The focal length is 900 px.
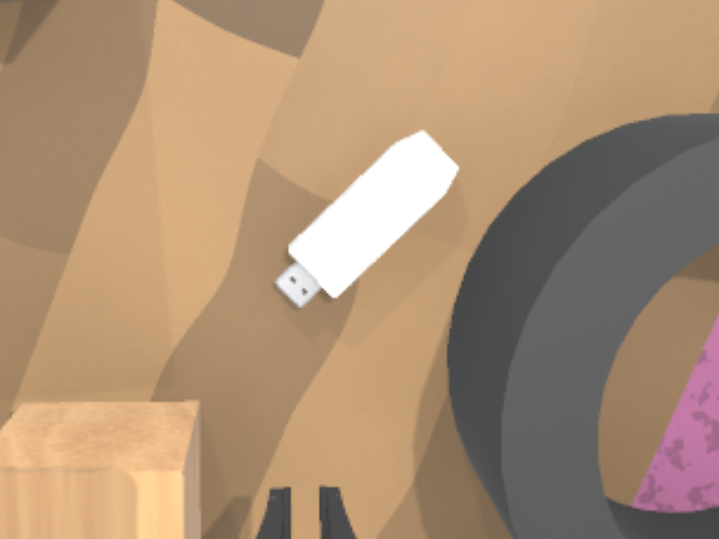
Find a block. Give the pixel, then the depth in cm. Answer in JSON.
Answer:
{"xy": [76, 521], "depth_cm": 16.5}

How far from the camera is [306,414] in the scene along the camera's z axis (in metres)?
0.21

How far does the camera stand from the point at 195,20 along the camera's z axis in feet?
0.62

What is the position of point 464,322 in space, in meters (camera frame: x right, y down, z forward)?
(0.022, 0.011, 0.194)

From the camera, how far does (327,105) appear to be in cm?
19.5

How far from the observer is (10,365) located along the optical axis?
0.650ft

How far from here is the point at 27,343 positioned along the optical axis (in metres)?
0.20

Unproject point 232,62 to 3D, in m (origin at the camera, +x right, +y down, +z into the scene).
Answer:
(-0.027, -0.044, 0.191)

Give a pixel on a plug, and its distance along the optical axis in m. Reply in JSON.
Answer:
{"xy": [367, 218], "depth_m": 0.194}

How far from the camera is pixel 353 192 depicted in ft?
0.63

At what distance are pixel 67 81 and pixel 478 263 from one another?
97mm

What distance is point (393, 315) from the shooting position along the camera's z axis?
205 millimetres

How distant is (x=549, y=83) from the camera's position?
19.9cm
